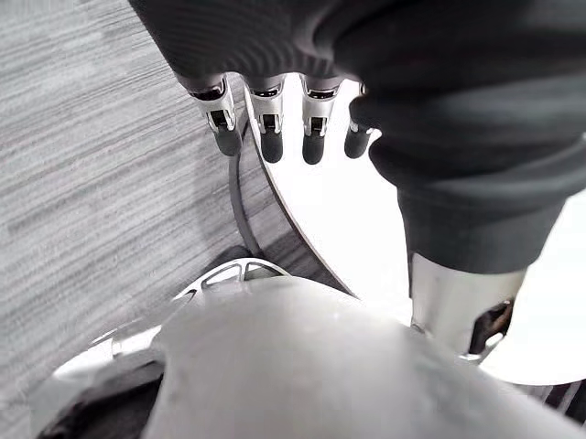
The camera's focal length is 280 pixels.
Depth reading at pixel x=59, y=109, in cm? A rough figure will do.
Answer: Depth: 57 cm.
How much is the distance from the grey floor at x=92, y=165 to pixel x=4, y=337, in cm? A rough figure will do.
Answer: Around 35 cm, point to point.
What distance separates pixel x=446, y=401 from the camera, in cm? A rough figure will do.
Answer: About 8 cm from the camera.
What distance is the grey floor at x=92, y=165 from the camera at, in cm? A rough figure will do.
Answer: Roughly 57 cm from the viewpoint.
How far is it from pixel x=129, y=17 over to pixel x=50, y=322, in cm? A rough figure will do.
Answer: Roughly 66 cm.
Out of pixel x=322, y=57 and pixel x=4, y=337, which is closer in?
Answer: That's pixel x=322, y=57.
I want to know how far pixel x=446, y=401 is from pixel x=322, y=57. Use cm. A rough figure will do.
Answer: Straight line: 10 cm.
the depth at pixel x=50, y=322, in cm? A rough figure will do.
Answer: Pixel x=50, y=322 sits about 51 cm away.
